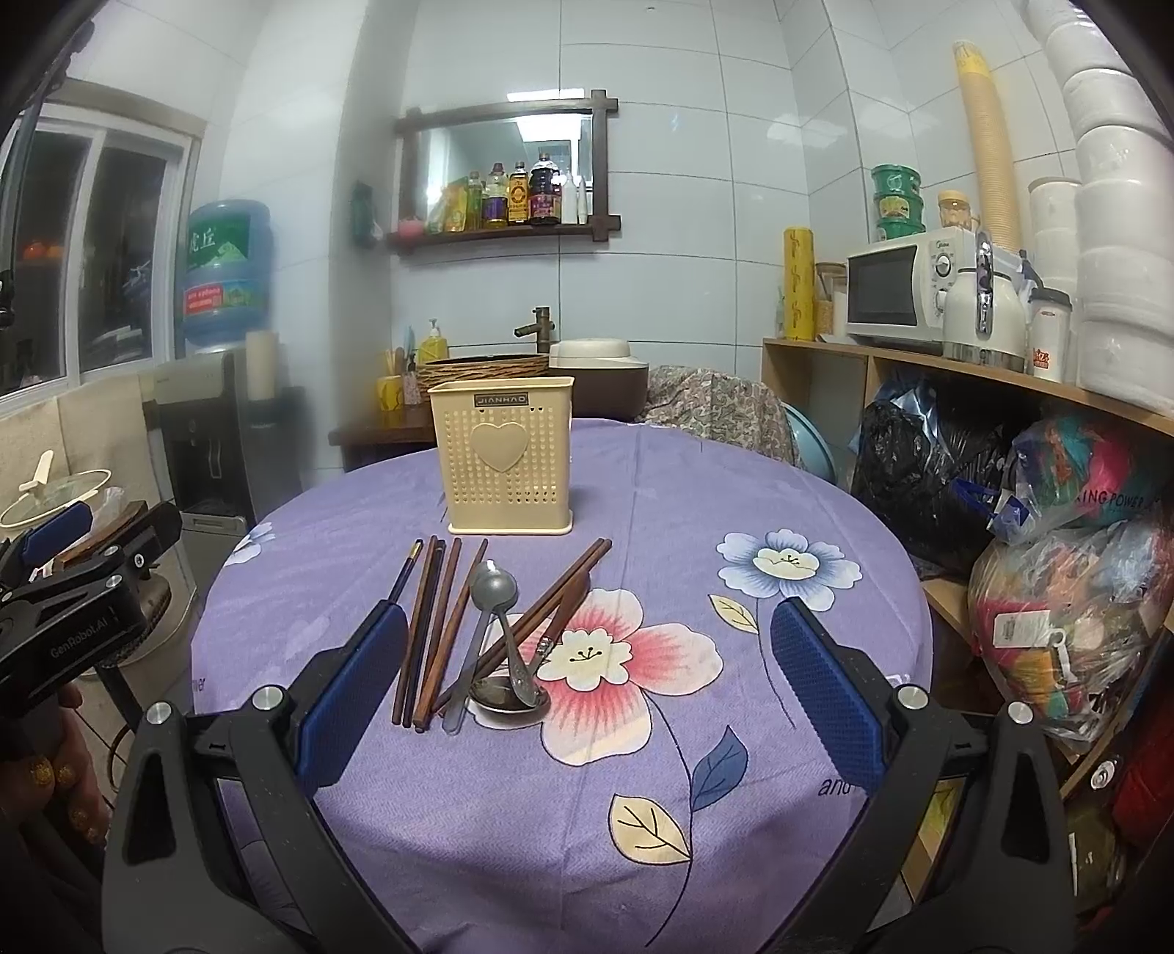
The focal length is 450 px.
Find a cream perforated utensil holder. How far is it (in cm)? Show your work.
Location: (503, 435)
Edges: (439, 456), (569, 456)
Span in pixels = 569 - 439 = 130 px
Actual span ≈ 13.2 cm
Depth = focal length × actual span / span in pixels = 450 × 13.2 / 130 = 45.7 cm
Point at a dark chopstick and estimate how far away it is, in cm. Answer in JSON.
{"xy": [438, 664], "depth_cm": 26.4}
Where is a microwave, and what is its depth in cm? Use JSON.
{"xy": [899, 282], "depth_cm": 77.8}
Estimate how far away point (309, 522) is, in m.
0.481
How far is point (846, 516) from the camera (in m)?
0.474
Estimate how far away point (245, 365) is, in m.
0.830
